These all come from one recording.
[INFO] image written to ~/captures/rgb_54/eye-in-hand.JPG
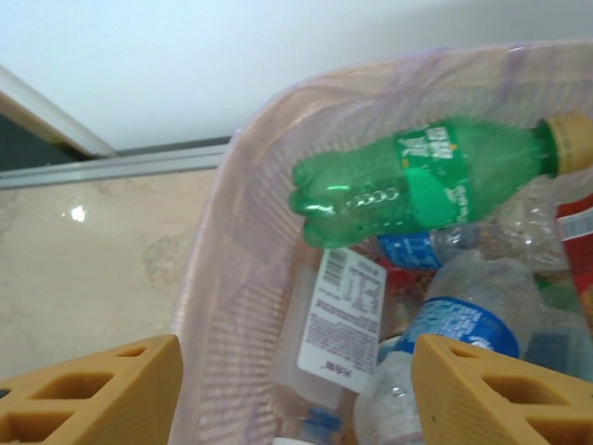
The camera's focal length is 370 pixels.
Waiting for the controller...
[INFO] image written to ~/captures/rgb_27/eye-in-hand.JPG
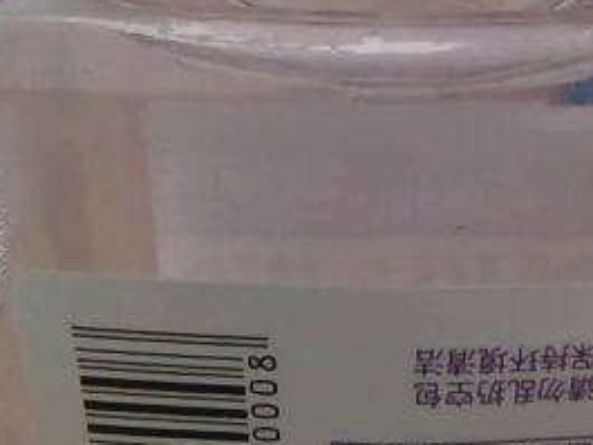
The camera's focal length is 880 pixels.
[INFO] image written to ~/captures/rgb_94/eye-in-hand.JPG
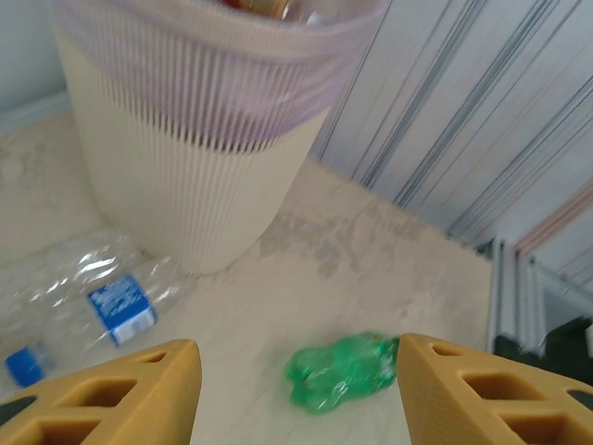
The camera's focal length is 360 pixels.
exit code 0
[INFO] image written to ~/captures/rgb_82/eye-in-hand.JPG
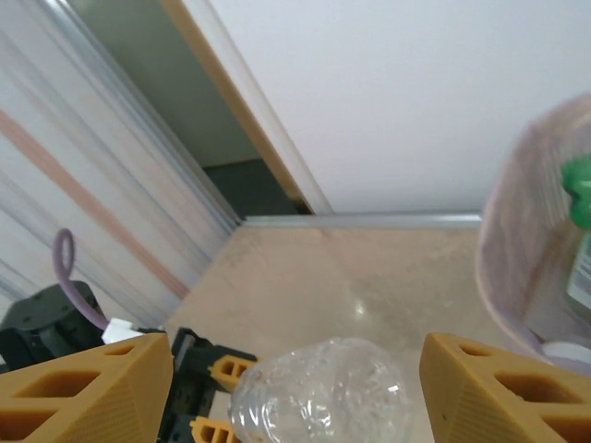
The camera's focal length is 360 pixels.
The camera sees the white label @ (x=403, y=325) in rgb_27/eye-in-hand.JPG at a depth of 0.057 m.
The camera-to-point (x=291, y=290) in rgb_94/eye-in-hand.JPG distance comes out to 0.454 m.
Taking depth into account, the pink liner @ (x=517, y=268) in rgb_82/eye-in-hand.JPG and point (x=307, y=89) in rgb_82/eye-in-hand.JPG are 0.551 m apart.
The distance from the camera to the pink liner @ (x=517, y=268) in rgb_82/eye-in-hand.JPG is 0.272 m.
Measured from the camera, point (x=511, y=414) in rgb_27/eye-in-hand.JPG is 0.059 m away.
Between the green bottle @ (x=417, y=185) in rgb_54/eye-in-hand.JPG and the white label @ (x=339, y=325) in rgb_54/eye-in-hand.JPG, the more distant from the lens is the white label.
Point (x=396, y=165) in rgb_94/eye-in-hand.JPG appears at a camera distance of 0.662 m.
